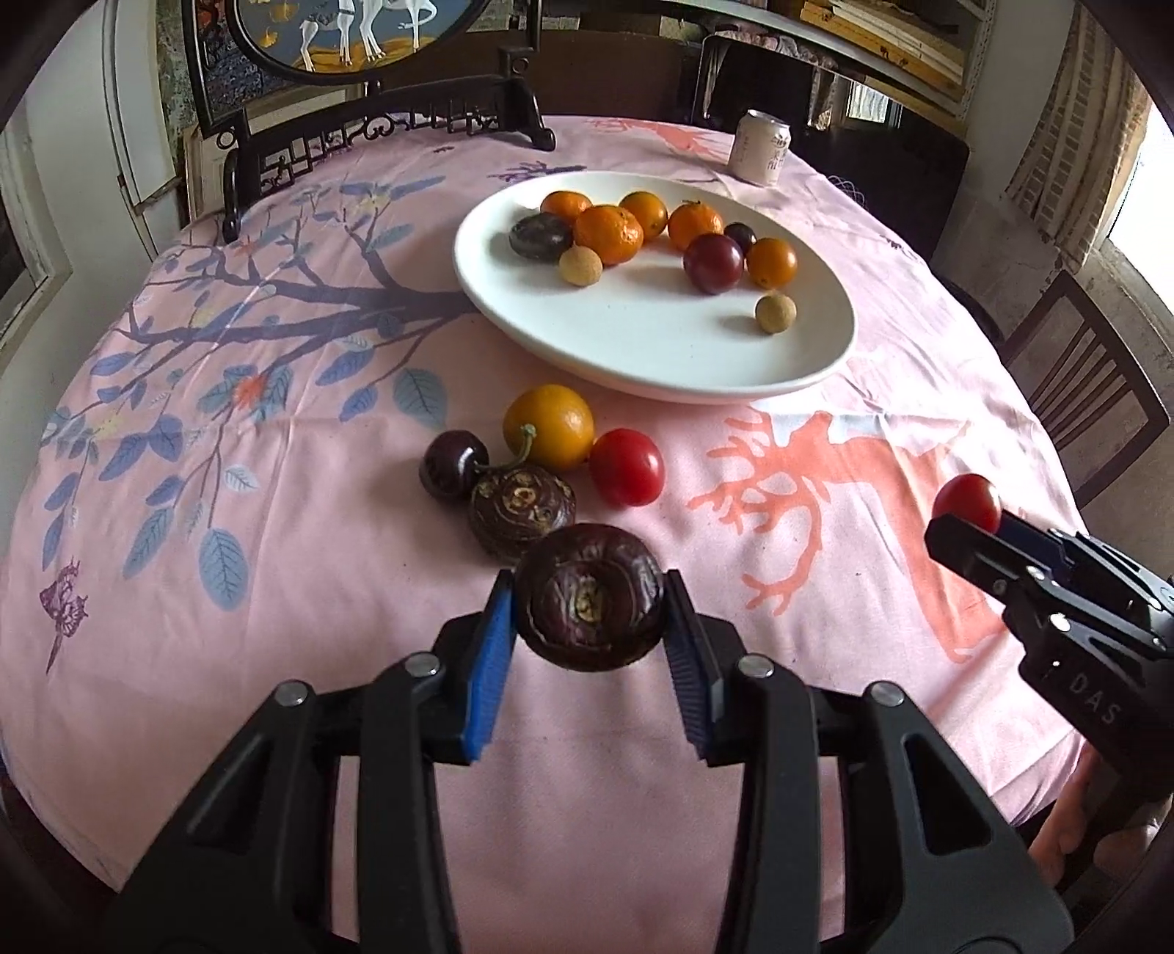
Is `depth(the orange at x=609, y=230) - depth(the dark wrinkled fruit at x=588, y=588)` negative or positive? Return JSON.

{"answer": "positive"}

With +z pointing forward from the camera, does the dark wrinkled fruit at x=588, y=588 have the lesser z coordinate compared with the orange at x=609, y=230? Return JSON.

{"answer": "yes"}

